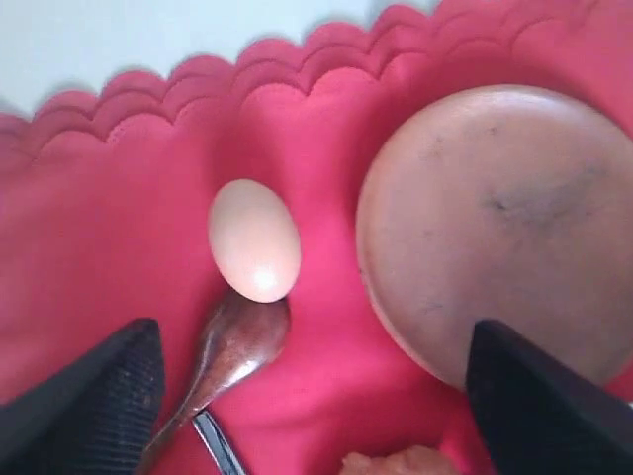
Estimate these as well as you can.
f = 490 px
The maximum extent of the smooth egg is roughly 0.059m.
Comparing how far the smooth egg and the red cloth are from the camera, the farther is the red cloth.
Looking through the camera, the round matte brown plate is about 0.242m away.
In reality, the smooth egg is 0.041m wide.
